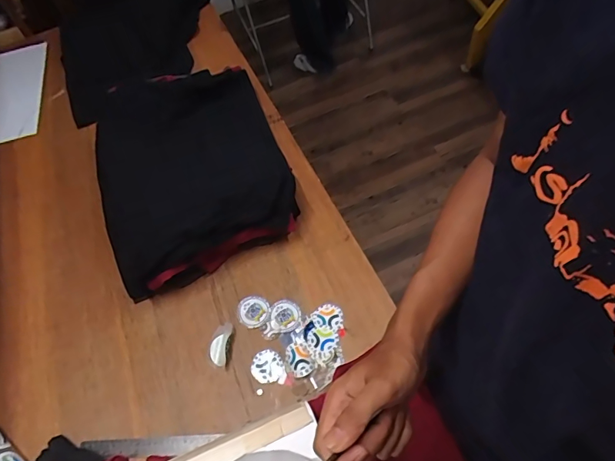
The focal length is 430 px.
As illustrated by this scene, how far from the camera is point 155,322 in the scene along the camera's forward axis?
0.823m

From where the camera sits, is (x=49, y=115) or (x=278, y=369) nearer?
(x=278, y=369)

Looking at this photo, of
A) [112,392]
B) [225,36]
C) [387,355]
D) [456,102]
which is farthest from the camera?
[456,102]

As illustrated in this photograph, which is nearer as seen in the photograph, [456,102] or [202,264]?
[202,264]

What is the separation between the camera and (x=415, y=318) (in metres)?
0.411

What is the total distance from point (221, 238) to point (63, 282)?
1.136 feet

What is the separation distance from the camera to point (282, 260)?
855mm

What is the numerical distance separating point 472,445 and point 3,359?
81.6 centimetres

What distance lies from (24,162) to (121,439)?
72.7 cm

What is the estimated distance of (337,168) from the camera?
198.8cm

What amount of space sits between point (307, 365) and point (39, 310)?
21.03 inches

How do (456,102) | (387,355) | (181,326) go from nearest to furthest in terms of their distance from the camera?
(387,355) → (181,326) → (456,102)

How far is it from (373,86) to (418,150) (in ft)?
1.665

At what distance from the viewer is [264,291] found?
82.0 cm

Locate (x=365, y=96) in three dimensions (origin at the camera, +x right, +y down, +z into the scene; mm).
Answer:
(299, -692, 2246)

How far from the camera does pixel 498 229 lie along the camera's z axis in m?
0.373

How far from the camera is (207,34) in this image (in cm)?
132.8

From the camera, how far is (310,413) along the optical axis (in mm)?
542

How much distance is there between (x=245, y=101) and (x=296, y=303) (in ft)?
1.831

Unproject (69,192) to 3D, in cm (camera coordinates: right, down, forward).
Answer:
(-55.5, -8.8, 102.0)

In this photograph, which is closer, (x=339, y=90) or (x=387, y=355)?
(x=387, y=355)

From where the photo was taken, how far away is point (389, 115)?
215.6cm

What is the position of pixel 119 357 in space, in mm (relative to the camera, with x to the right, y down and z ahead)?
(-335, 227, 772)
